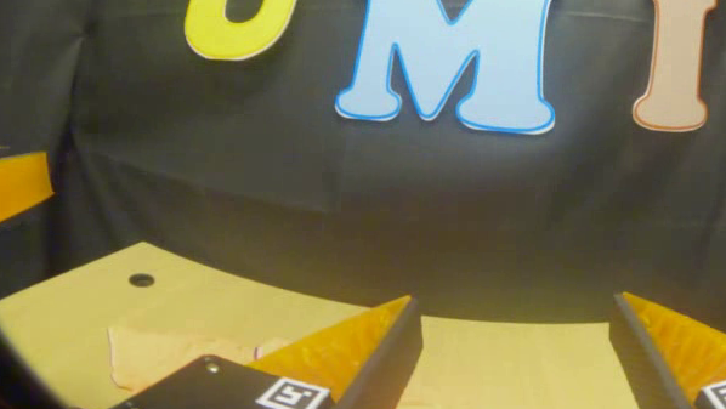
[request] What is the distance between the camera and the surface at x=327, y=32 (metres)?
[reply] 0.551 m.
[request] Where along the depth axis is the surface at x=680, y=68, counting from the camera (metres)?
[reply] 0.340 m.
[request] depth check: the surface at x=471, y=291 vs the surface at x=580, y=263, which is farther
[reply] The surface at x=471, y=291.
